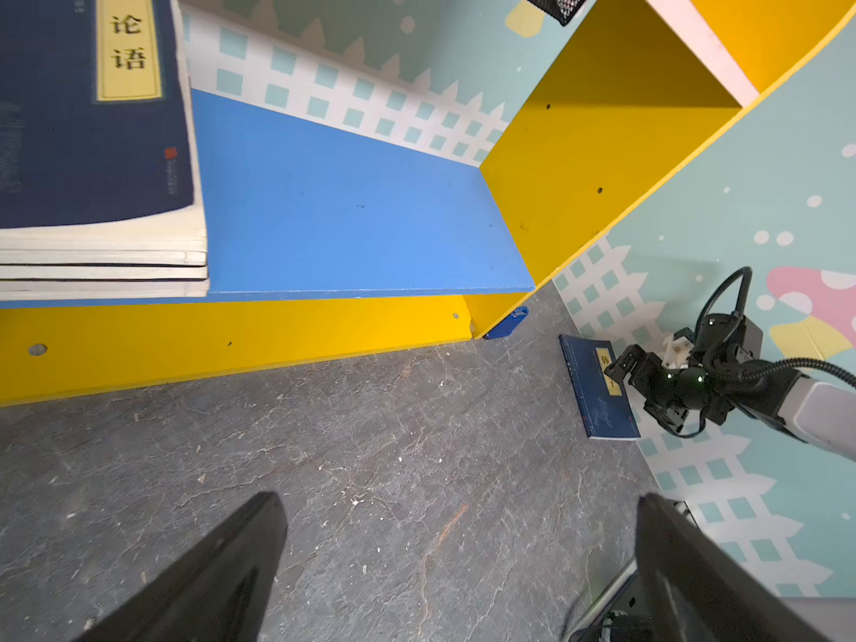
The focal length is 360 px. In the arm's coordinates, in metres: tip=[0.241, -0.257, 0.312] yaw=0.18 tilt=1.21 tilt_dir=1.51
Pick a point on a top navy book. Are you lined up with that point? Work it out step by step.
Top navy book: at (62, 139)
Spot straight below the gripper: (259, 582)
Gap right in the picture ≈ -0.174 m
Gap up in the picture ≈ 0.155 m
Picture right, in the arm's axes = (cos(yaw), sin(yaw)) = (cos(0.18), sin(0.18)) = (0.984, 0.179)
Picture up, in the arm's axes = (-sin(yaw), cos(yaw)) = (-0.179, 0.984)
Move = gap right × picture right + gap up × picture up = -0.174 × (0.984, 0.179) + 0.155 × (-0.179, 0.984) = (-0.199, 0.121) m
Target = tip + move = (0.241, -0.257) + (-0.199, 0.121) = (0.042, -0.136) m
Distance to move = √((-0.199)² + 0.121²) = 0.233 m
Lined up (within 0.02 m)? 0.233 ≥ 0.02, so no
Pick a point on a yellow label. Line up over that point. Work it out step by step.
Yellow label: at (127, 30)
Spot straight below the gripper: (259, 582)
Gap right in the picture ≈ -0.186 m
Gap up in the picture ≈ 0.238 m
Picture right, in the arm's axes = (cos(yaw), sin(yaw)) = (cos(0.18), sin(0.18)) = (0.984, 0.179)
Picture up, in the arm's axes = (-sin(yaw), cos(yaw)) = (-0.179, 0.984)
Move = gap right × picture right + gap up × picture up = -0.186 × (0.984, 0.179) + 0.238 × (-0.179, 0.984) = (-0.226, 0.201) m
Target = tip + move = (0.241, -0.257) + (-0.226, 0.201) = (0.015, -0.056) m
Distance to move = √((-0.226)² + 0.201²) = 0.302 m
Lined up before moving (within 0.02 m)? 0.302 ≥ 0.02, so no
